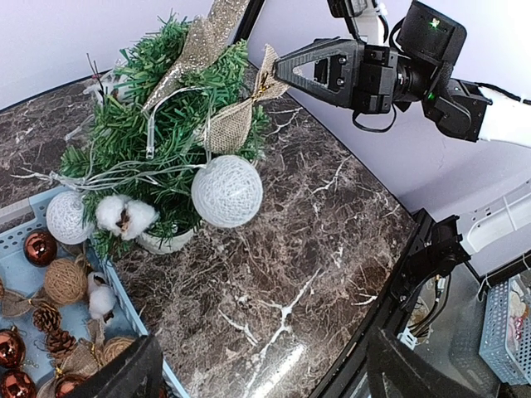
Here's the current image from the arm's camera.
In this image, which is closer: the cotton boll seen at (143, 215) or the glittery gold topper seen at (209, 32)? It looks like the glittery gold topper is nearer.
